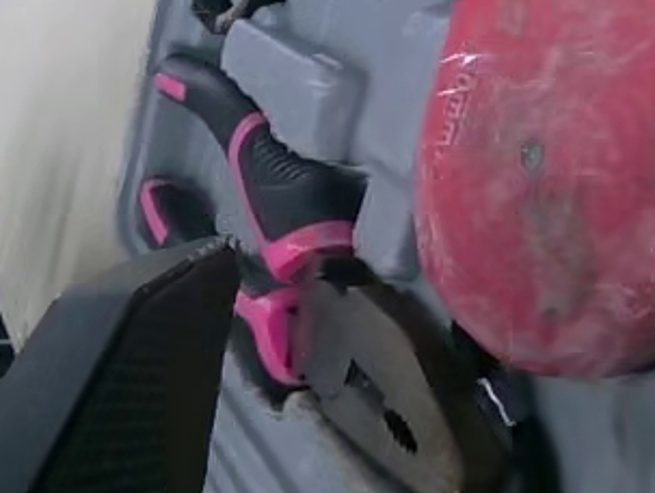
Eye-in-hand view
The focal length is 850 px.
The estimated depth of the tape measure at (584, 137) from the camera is 9.3cm.
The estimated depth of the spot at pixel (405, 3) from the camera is 14.7cm.
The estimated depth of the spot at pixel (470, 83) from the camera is 11.3cm.
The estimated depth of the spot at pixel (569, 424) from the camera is 11.6cm.
